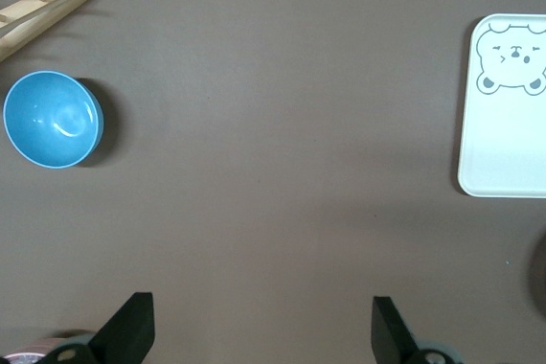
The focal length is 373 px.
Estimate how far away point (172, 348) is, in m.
0.625
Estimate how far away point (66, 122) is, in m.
0.554
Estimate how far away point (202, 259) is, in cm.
60.0
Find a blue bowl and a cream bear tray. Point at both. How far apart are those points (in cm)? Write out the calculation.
Blue bowl: pixel (53, 120), depth ~ 55.0 cm
Cream bear tray: pixel (524, 133), depth ~ 55.9 cm
Offset in the image plane ~ 71.0 cm
Depth offset = 55.9 - 55.0 = 0.9 cm
Total distance = sqrt(offset in the image plane**2 + depth offset**2) = sqrt(71.0**2 + 0.9**2) = 71.0 cm
